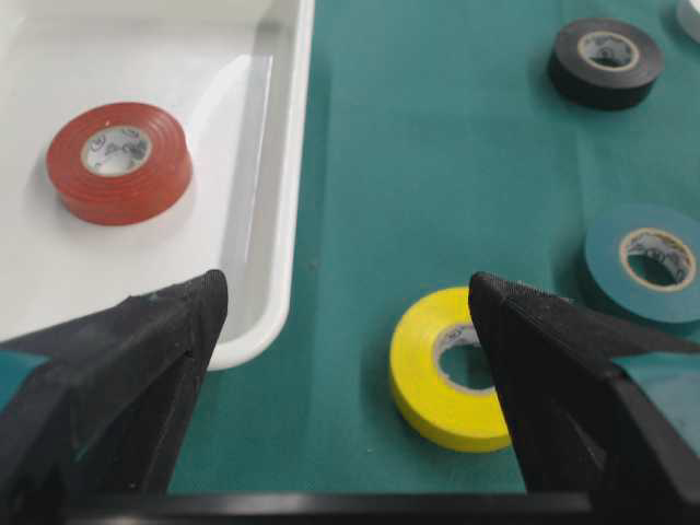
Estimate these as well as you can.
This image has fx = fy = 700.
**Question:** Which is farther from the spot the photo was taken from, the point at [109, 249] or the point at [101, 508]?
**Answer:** the point at [109, 249]

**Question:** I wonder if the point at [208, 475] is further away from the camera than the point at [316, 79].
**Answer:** no

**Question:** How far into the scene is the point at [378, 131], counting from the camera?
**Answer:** 415 millimetres

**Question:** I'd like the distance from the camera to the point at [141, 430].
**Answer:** 131 millimetres

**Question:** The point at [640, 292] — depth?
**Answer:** 332 millimetres

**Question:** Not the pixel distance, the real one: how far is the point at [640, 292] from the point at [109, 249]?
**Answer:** 266 millimetres

